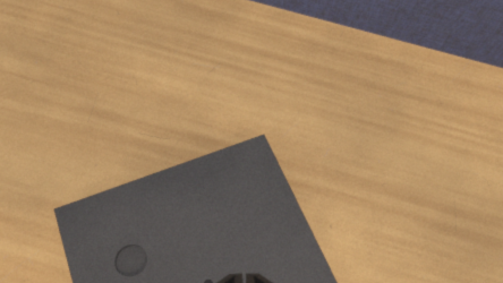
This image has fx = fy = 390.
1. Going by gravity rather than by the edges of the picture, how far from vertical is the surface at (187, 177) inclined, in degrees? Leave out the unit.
90
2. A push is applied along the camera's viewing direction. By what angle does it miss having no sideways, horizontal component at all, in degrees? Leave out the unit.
28
